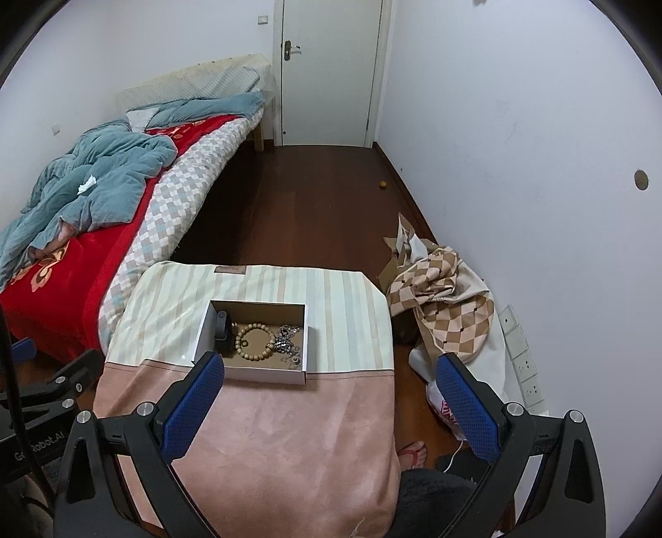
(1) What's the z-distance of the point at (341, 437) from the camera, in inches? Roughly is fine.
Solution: Approx. 14 inches
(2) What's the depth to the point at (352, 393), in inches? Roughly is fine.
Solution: Approx. 16 inches
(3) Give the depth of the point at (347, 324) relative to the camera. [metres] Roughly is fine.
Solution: Approx. 0.48 metres
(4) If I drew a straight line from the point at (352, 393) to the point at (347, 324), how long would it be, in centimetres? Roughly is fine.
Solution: Approx. 14 centimetres
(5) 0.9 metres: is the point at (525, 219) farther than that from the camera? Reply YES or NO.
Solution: NO
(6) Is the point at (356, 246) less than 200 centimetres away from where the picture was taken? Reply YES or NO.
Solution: YES
